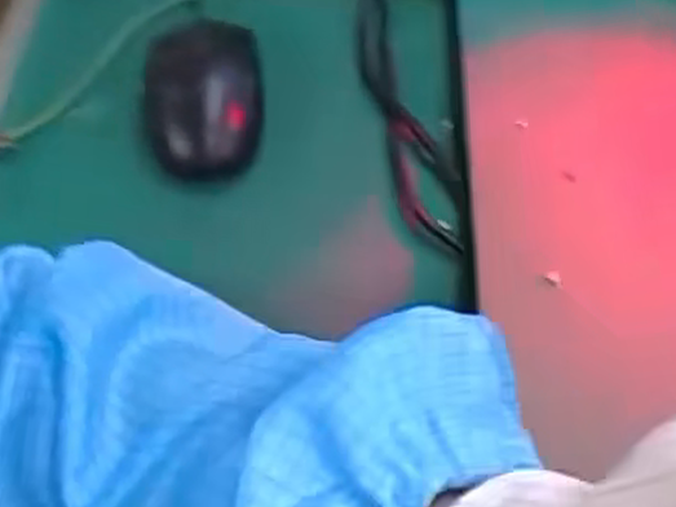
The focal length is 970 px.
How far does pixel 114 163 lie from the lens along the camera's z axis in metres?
0.527

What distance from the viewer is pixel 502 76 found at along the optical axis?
0.470 metres

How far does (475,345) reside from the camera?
0.254 m

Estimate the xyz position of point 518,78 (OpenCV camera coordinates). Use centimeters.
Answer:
(9.1, -8.7, 47.0)

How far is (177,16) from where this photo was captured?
57.7cm

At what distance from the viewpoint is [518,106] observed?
461 millimetres

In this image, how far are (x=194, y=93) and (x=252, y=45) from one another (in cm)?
7.3

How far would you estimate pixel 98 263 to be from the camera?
309mm

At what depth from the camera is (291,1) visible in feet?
1.942

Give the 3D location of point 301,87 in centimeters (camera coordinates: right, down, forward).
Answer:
(-1.9, -9.6, 56.1)

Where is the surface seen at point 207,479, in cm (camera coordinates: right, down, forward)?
(-3.1, 5.6, 26.8)

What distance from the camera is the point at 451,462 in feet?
0.771

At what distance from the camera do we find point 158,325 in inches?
12.38
